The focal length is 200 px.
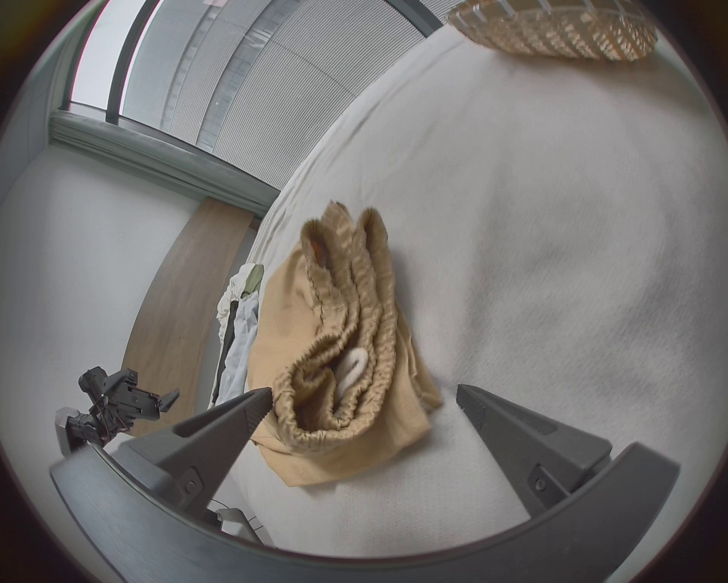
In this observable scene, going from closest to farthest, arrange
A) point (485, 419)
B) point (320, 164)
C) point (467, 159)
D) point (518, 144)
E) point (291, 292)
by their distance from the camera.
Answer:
point (485, 419) → point (518, 144) → point (467, 159) → point (291, 292) → point (320, 164)

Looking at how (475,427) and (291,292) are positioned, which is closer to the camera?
(475,427)

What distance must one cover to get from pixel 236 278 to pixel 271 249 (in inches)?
7.22

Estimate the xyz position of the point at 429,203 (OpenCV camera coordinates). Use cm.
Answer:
(5.2, -6.8, 13.8)

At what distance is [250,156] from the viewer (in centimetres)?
102.2

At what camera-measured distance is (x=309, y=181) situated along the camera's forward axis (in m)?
0.533

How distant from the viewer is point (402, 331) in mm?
114

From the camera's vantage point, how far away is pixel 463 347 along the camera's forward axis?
0.288 feet

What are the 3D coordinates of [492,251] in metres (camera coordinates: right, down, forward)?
(0.069, -0.021, 0.090)

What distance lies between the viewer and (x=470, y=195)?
0.362 feet

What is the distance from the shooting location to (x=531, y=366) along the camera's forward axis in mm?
61

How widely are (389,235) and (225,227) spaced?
1363 millimetres

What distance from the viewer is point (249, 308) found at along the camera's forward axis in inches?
17.44

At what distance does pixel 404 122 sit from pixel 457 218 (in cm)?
23.3

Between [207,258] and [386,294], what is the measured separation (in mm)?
1253

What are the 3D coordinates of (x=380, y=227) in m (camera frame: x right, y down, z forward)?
(0.012, -0.044, 0.130)

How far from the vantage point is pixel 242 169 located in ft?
3.557

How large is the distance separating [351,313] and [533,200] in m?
0.123

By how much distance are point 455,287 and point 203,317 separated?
114.2 cm

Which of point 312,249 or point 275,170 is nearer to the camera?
point 312,249

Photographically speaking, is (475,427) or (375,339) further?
(375,339)

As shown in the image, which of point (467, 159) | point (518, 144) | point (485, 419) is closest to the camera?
point (485, 419)

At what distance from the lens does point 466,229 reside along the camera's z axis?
4.20 inches
